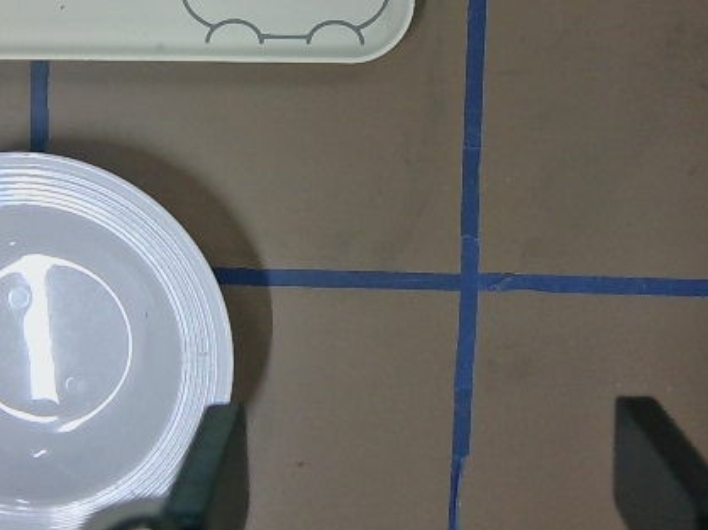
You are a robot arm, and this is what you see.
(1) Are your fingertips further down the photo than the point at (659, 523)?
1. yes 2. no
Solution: 2
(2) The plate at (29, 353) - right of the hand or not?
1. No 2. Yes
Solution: 1
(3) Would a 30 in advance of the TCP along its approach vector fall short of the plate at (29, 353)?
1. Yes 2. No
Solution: 2
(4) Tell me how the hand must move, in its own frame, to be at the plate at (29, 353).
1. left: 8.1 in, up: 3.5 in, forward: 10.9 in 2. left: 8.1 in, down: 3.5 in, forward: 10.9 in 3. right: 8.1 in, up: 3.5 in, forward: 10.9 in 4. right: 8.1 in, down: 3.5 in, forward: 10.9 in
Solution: 2
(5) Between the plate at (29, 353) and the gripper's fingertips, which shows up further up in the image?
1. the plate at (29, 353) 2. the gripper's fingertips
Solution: 1
